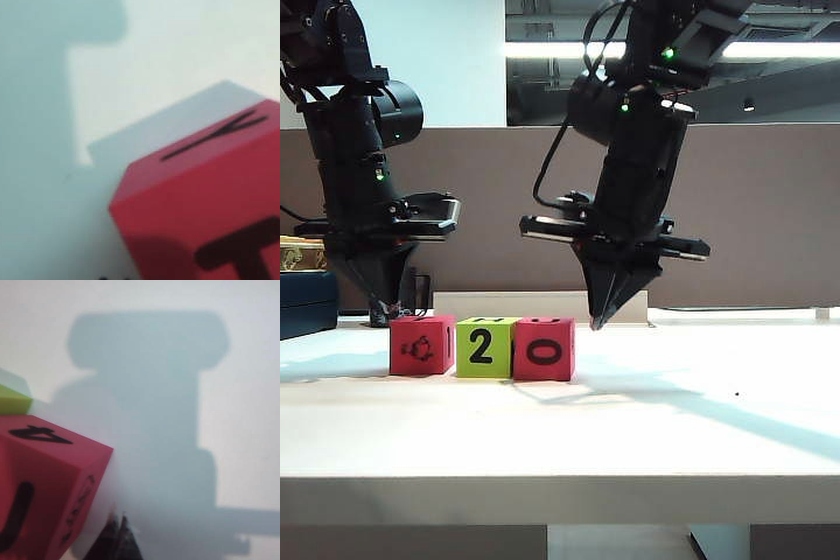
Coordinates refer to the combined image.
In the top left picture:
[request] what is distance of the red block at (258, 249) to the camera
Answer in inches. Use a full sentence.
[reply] From the viewpoint of this photo, the red block at (258, 249) is 4.1 inches away.
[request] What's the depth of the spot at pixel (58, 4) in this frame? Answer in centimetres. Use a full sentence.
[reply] The depth of the spot at pixel (58, 4) is 14.9 centimetres.
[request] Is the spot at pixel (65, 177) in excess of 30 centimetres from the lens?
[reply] no
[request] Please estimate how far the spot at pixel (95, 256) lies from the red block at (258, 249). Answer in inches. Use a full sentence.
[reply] The vector from the spot at pixel (95, 256) to the red block at (258, 249) has a length of 2.8 inches.
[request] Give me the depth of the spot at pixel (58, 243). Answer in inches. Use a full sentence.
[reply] In this image, the depth of the spot at pixel (58, 243) is roughly 6.4 inches.
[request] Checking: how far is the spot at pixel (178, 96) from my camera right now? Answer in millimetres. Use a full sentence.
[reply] The camera is separated from the spot at pixel (178, 96) by 151 millimetres.
